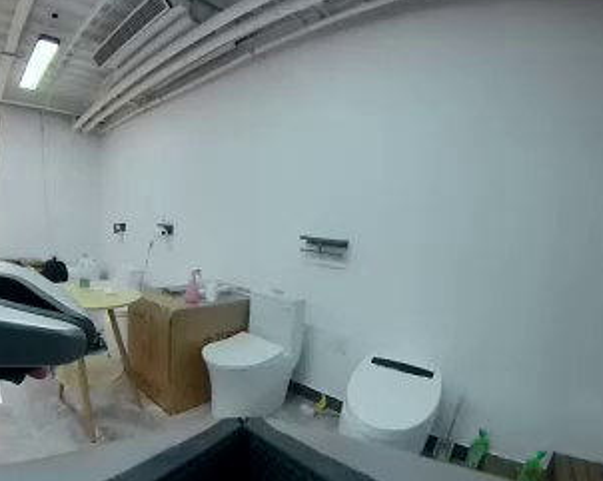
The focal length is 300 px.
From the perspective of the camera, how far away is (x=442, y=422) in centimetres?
143.2

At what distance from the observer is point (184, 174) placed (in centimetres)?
275.7

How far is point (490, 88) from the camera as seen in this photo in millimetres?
1412

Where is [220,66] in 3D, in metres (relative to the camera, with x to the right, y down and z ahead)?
(-0.642, -1.504, 2.375)

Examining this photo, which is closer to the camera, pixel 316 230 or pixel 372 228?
pixel 372 228

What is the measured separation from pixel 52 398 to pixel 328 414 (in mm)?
1747

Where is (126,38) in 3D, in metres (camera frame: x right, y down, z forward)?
(-1.360, -1.722, 2.028)

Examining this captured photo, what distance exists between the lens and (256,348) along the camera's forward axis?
1656mm

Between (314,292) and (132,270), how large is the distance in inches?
80.03

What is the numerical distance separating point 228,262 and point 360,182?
3.972ft

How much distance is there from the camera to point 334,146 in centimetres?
189.9

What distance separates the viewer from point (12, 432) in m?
0.924

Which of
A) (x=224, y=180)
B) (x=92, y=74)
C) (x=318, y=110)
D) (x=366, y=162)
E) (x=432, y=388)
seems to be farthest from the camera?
(x=92, y=74)

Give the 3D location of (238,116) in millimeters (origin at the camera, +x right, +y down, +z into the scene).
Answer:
(-490, -1025, 2381)

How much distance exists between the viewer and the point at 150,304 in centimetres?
154.1

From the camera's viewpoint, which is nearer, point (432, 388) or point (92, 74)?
point (432, 388)

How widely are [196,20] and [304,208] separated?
5.461 ft

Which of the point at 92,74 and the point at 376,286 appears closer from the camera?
the point at 376,286

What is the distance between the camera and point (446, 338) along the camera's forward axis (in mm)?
1483

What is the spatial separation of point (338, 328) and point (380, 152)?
1068 mm

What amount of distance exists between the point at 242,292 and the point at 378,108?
1484 millimetres

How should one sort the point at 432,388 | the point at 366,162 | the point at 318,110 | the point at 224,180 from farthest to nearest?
the point at 224,180 → the point at 318,110 → the point at 366,162 → the point at 432,388

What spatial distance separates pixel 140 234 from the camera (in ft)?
10.533
